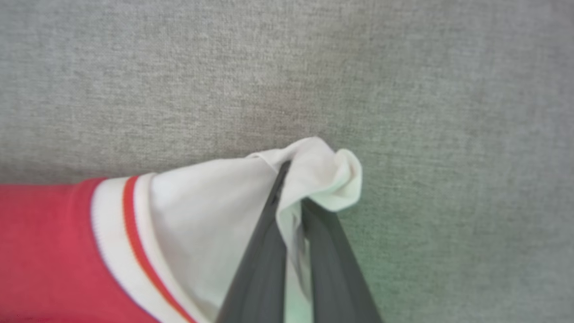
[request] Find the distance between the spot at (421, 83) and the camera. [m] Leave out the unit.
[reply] 0.089
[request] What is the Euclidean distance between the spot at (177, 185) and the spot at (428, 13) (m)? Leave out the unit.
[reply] 0.114
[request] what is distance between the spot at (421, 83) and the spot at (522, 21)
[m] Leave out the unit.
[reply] 0.048
